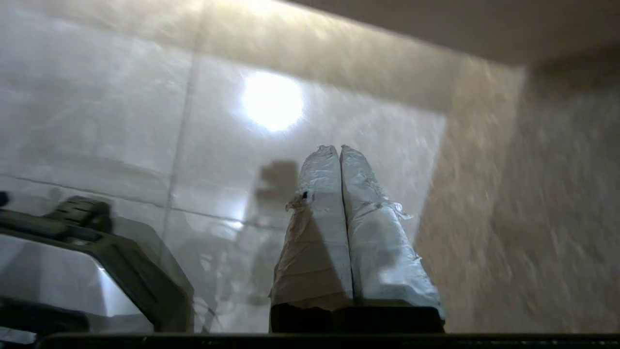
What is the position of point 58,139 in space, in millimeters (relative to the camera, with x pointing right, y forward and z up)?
(-505, 618, 71)

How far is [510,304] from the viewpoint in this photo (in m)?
0.45

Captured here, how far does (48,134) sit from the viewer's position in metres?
0.61

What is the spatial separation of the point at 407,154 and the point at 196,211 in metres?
0.48

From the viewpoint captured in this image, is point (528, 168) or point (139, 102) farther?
point (139, 102)

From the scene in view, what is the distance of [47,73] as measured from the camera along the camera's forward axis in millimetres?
599

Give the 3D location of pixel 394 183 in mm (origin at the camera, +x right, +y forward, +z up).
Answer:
(188, 712, -21)

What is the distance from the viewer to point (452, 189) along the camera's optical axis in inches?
24.43

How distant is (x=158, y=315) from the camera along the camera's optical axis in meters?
0.49

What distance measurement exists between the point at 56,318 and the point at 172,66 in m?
0.47

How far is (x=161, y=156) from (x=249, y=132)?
187mm

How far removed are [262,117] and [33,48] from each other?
44.9 cm

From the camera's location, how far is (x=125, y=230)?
65.9 cm

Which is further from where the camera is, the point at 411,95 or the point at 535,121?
the point at 411,95

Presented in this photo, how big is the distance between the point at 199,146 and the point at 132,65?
0.661 ft

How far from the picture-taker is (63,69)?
1.974ft

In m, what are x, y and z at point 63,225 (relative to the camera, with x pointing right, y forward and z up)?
(-0.373, 0.465, -0.076)

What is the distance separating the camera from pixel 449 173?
0.64 meters

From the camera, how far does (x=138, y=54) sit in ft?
2.01

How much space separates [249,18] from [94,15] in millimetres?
294

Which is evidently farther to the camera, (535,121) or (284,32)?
(284,32)
